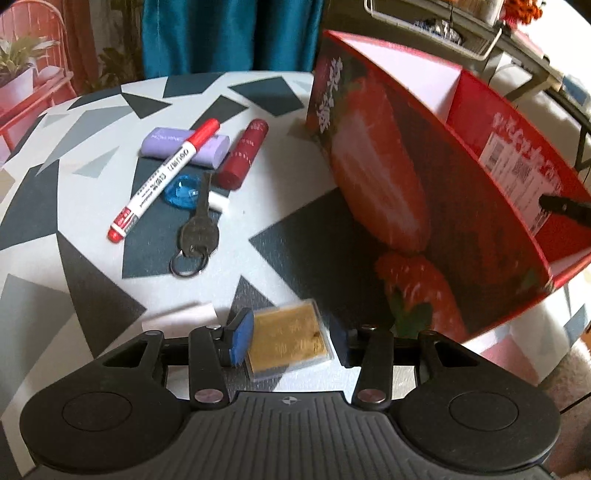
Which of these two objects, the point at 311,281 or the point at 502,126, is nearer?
the point at 311,281

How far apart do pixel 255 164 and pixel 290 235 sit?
9.5cm

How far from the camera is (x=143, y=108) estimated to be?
32.4cm

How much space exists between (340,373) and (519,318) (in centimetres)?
21.2

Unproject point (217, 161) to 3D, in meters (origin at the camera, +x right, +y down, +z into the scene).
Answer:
(-0.074, -0.087, 0.257)

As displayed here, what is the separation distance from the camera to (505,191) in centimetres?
27.0

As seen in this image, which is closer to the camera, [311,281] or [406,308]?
[406,308]

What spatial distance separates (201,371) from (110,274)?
0.534ft

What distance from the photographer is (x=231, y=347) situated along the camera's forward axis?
98 millimetres

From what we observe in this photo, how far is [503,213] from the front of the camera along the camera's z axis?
9.3 centimetres

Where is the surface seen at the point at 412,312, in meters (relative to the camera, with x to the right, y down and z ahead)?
(0.079, 0.041, 0.165)

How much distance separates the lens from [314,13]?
497 millimetres

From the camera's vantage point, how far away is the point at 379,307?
0.652 ft

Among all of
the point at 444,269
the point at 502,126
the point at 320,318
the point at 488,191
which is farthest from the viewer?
the point at 502,126

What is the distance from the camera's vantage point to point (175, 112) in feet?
1.053

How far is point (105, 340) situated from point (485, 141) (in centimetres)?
46.6

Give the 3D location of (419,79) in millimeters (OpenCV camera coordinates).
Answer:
(169, -226, 289)

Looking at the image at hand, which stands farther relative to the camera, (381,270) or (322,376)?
(381,270)

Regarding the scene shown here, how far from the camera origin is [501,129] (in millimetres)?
255

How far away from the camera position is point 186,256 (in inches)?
7.88

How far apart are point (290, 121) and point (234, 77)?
0.611 ft

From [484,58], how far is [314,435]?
2.550 feet

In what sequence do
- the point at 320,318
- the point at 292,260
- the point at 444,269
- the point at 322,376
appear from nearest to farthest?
the point at 444,269
the point at 322,376
the point at 320,318
the point at 292,260
